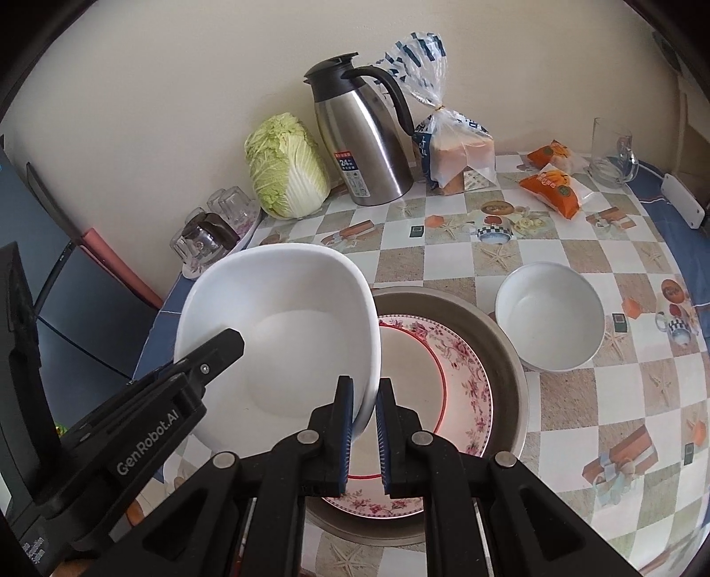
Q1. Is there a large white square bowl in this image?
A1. Yes

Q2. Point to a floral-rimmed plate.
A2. (x=448, y=377)

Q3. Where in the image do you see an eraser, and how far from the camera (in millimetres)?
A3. Eraser not found

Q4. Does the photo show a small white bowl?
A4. Yes

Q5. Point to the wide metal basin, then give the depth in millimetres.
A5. (x=501, y=337), 199 mm

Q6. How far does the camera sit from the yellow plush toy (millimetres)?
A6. No yellow plush toy visible

